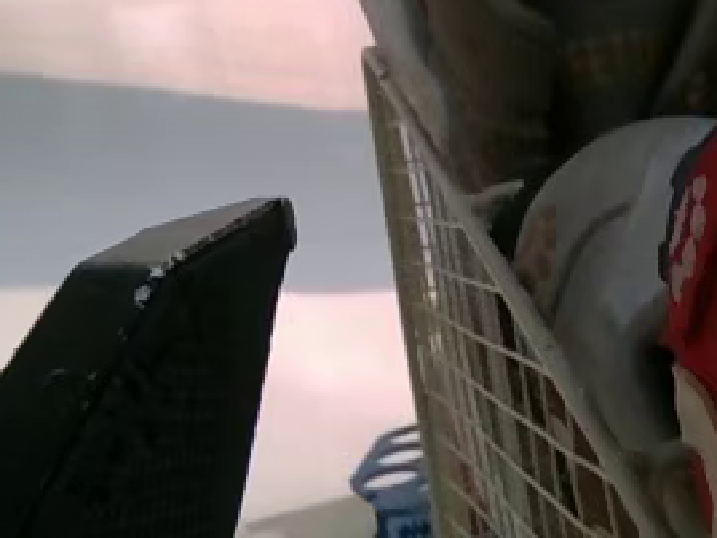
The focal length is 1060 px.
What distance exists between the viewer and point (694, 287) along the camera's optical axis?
10.7 centimetres

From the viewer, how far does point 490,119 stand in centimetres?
23.9

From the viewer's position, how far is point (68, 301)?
0.253 ft

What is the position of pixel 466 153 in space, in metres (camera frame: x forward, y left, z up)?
(0.247, -0.025, 0.027)

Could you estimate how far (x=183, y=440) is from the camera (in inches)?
3.14

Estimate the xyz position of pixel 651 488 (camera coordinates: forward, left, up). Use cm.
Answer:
(13.7, -3.8, -2.9)

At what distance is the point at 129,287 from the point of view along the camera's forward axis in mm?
77

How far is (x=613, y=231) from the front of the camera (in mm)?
191

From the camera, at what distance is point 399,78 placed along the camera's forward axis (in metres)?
0.27

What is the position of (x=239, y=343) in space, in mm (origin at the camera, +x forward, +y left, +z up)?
(91, 9, -6)

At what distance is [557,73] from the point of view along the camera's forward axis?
0.24m

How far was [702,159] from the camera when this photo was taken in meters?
0.12
